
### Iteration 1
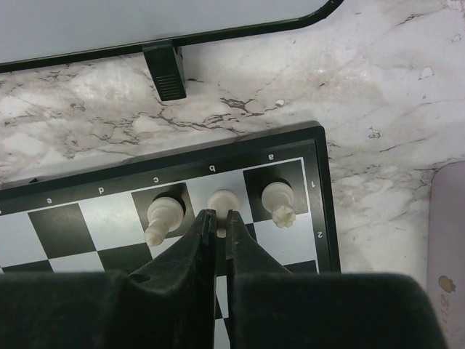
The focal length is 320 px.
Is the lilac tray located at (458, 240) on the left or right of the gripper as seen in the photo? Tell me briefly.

From what I can see, right.


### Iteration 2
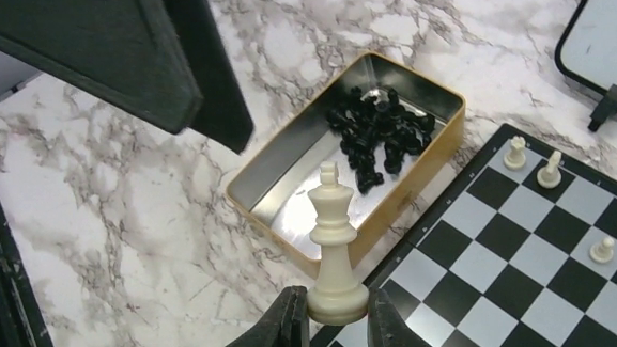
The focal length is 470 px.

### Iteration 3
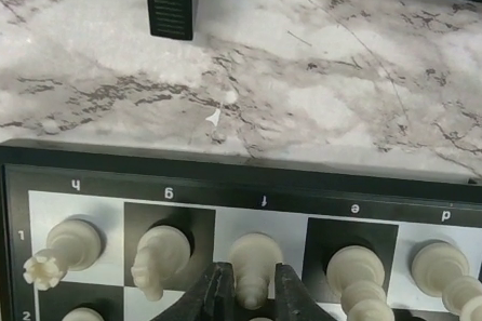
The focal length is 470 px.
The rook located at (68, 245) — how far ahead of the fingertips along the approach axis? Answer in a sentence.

It's 0.009 meters.

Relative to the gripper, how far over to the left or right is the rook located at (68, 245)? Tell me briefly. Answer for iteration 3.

Approximately 0.060 meters to the left.

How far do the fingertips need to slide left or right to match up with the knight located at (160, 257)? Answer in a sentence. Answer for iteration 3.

That's 0.029 meters to the left.

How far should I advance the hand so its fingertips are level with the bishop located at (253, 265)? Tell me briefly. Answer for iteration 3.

Approximately 0.007 meters.

